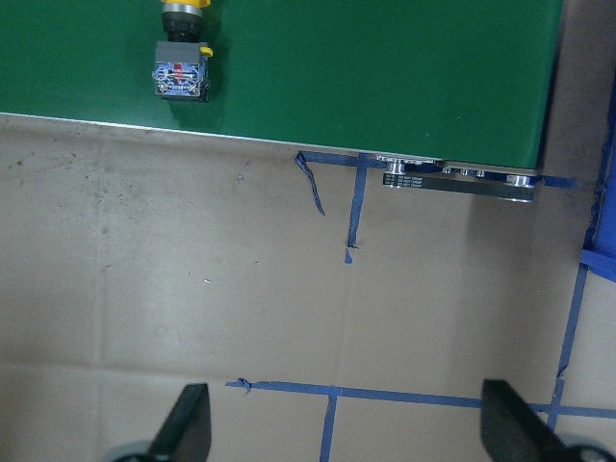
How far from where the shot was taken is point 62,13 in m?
0.346

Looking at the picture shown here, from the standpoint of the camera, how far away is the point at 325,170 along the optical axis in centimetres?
43.6

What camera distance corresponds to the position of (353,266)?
17.76 inches

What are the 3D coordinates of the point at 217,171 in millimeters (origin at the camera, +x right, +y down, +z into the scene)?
(-90, -58, 435)

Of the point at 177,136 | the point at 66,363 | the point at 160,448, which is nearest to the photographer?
the point at 160,448

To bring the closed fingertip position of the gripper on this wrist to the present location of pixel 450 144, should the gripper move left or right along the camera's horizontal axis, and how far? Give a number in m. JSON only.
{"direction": "right", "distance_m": 0.103}

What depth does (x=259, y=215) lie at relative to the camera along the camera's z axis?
44.2 cm

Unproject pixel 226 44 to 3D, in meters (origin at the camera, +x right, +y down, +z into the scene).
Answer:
(-0.066, -0.147, 0.353)

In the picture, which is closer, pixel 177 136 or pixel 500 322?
pixel 177 136

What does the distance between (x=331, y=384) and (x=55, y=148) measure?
36.1 centimetres

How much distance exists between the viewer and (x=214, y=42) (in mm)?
353

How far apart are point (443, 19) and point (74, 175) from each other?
0.361 meters

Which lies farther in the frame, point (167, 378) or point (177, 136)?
point (167, 378)

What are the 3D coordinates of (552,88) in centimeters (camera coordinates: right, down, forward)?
(23.3, -13.7, 42.8)

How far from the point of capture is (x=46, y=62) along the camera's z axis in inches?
13.79

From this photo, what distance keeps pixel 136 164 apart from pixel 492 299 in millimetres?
380

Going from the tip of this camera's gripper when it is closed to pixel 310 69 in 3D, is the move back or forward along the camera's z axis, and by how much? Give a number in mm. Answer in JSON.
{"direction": "forward", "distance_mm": 196}

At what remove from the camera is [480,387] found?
47.2 cm

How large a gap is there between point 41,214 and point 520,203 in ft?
1.547

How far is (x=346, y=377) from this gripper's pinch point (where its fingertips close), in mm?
324

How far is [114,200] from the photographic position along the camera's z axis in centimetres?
43.7

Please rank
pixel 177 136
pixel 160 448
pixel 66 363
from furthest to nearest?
pixel 66 363 → pixel 177 136 → pixel 160 448

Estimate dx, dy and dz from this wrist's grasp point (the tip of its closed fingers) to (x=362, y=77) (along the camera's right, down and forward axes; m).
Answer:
(0.030, -0.180, 0.197)

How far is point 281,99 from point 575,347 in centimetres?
39.3

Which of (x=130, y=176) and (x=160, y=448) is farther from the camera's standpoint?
(x=130, y=176)

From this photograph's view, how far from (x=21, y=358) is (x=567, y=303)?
1.856ft

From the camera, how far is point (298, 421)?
0.475 meters
